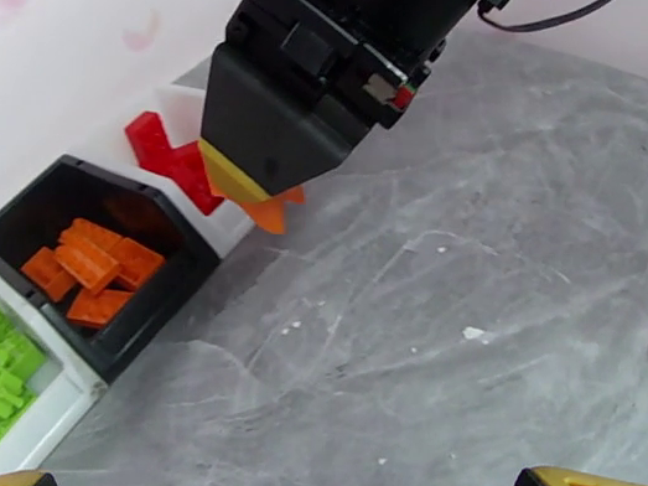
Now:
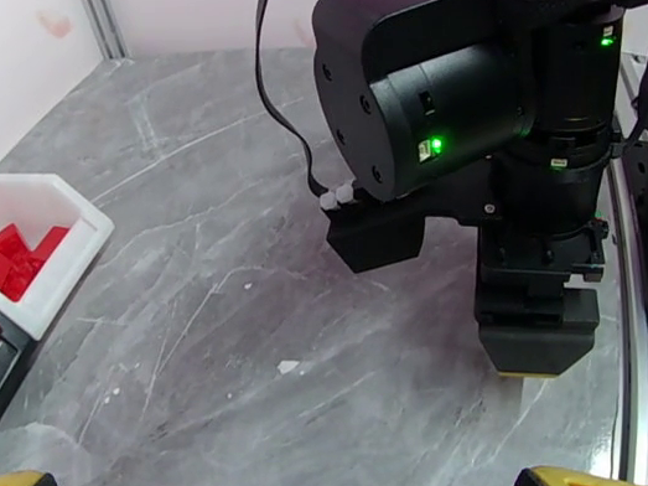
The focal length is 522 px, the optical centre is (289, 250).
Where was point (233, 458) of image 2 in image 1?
[409, 410]
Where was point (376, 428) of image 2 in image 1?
[544, 407]
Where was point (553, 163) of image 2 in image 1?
moved
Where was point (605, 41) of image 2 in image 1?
moved
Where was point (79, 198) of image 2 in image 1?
hidden
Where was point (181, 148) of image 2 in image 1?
hidden
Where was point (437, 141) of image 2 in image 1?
moved
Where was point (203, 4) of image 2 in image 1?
out of view
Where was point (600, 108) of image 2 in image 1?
moved
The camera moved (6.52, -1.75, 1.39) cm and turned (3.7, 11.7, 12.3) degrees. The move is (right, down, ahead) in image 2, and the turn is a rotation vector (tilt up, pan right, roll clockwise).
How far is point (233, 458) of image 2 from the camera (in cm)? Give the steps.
In image 1: (409, 410)
Lens distortion: too large to triangulate
Depth by eye ≈ 28.6 cm
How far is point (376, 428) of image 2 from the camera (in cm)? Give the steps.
In image 1: (544, 407)
Lens distortion: too large to triangulate
Depth by eye ≈ 28.2 cm
